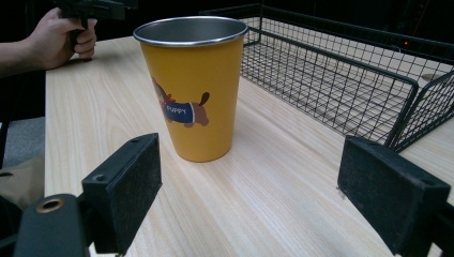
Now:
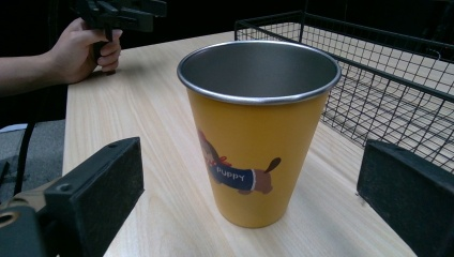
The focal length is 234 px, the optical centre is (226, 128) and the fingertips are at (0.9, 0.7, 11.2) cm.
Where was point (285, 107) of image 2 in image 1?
[211, 49]
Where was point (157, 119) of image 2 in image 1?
[130, 94]
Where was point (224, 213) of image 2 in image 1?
[179, 152]
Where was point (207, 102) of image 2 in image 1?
[155, 50]
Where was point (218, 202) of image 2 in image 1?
[174, 143]
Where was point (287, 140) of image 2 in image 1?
[212, 77]
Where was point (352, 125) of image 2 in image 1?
[308, 101]
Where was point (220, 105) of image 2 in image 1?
[164, 51]
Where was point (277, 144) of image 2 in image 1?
[207, 79]
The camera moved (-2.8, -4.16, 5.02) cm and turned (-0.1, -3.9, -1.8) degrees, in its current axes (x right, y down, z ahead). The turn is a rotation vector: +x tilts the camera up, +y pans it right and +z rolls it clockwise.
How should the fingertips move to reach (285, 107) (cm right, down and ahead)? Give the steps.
In image 1: (211, 49)
Lens distortion: small
Corrected for the turn = (211, 49) rotated by (0.1, 3.9, 1.8) degrees = (229, 48)
Disparity in y = 48 - 107 = -59 px
Pixels from centre = 48 - 128 = -80 px
Depth = (focal length * move down - pixels from centre * move ahead) / disparity = (234 * (-4.16) - (-80) * 5.02) / (-59) = (-973.44 - (-401.6)) / (-59) = -571.84 / (-59) = 9.7 cm
Right of the camera = (x - centre x) * depth / focal length = (285 - 226) * 9.7 / 234 = 2.4 cm
Down from the camera = (y - centre y) * depth / focal length = (107 - 128) * 9.7 / 234 = -0.9 cm
Offset = (right, down, depth) - fingertips = (2.4, -0.9, 9.7) - (0.9, 0.7, 11.2) = (1.5, -1.6, -1.5) cm
Between the fingers? no
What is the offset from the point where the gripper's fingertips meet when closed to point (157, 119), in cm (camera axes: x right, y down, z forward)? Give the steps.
In image 1: (130, 94)
Lens distortion: small
Corrected for the turn = (130, 94) rotated by (0.1, 3.9, 1.8) degrees = (149, 92)
Disparity in y = 92 - 119 = -27 px
Pixels from centre = 92 - 128 = -36 px
Depth = (focal length * move down - pixels from centre * move ahead) / disparity = (234 * (-4.16) - (-36) * 5.02) / (-27) = (-973.44 - (-180.72)) / (-27) = -792.72 / (-27) = 29.4 cm
Right of the camera = (x - centre x) * depth / focal length = (157 - 226) * 29.4 / 234 = -8.7 cm
Down from the camera = (y - centre y) * depth / focal length = (119 - 128) * 29.4 / 234 = -1.1 cm
Offset = (right, down, depth) - fingertips = (-8.7, -1.1, 29.4) - (0.9, 0.7, 11.2) = (-9.6, -1.8, 18.2) cm
Between the fingers? no
